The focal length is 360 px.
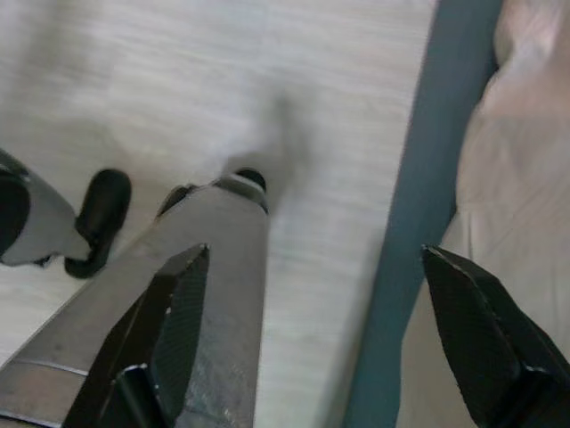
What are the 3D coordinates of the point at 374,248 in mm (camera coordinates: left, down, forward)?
(-161, 69, 652)

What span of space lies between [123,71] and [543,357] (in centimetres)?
67.0

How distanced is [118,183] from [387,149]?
0.460 meters

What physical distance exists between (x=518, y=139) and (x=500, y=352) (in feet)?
1.164

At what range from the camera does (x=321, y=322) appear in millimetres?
654

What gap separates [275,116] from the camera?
0.619m

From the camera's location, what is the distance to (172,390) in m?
0.078

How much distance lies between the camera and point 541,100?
0.347m

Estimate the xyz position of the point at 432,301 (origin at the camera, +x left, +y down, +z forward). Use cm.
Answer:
(-4.4, 2.7, 10.7)

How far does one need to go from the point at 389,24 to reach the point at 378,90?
112 millimetres

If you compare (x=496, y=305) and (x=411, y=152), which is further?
(x=411, y=152)

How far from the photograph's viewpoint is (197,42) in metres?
0.600

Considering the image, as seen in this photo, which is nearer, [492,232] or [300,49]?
[492,232]

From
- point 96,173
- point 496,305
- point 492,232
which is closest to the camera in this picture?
point 496,305

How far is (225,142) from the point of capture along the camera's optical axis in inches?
24.40

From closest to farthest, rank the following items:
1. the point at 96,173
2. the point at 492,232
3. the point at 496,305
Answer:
the point at 496,305
the point at 492,232
the point at 96,173

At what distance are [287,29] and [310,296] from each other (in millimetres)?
460

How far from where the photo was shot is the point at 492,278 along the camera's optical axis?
87 mm

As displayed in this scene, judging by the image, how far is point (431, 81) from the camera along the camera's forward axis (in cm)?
57.8

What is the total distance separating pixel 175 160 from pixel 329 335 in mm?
412

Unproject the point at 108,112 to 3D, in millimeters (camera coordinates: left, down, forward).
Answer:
(297, -163, 606)

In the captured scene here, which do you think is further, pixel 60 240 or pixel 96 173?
pixel 96 173

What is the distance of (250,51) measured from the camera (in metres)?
0.605
